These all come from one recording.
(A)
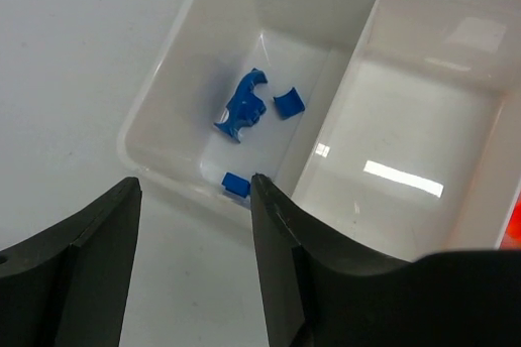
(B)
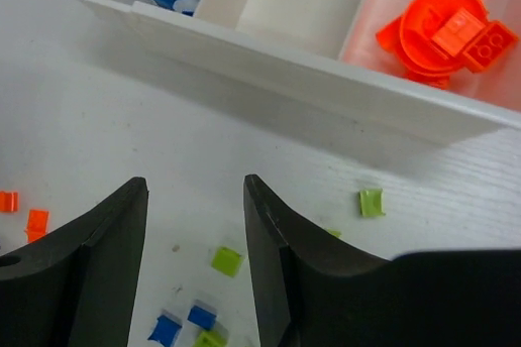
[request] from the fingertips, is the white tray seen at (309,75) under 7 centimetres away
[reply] no
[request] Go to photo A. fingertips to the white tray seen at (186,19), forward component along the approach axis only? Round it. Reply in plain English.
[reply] Counting only the direction the gripper points, the white tray seen at (186,19) is ahead of the jaw tips by 10 centimetres.
